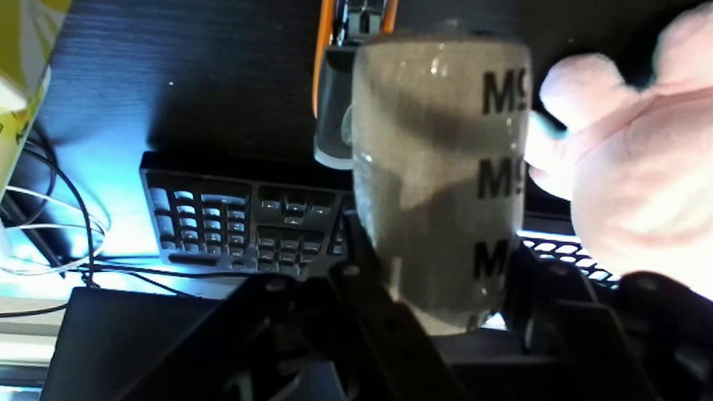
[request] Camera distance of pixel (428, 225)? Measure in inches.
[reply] approx. 5.4 inches
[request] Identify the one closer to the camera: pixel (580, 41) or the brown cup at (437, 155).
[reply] the brown cup at (437, 155)
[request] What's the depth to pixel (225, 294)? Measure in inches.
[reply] approx. 24.3 inches
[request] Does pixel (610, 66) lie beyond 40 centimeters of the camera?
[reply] no
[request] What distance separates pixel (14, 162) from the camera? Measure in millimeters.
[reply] approx. 258 millimeters
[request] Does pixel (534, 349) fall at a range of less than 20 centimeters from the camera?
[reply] yes
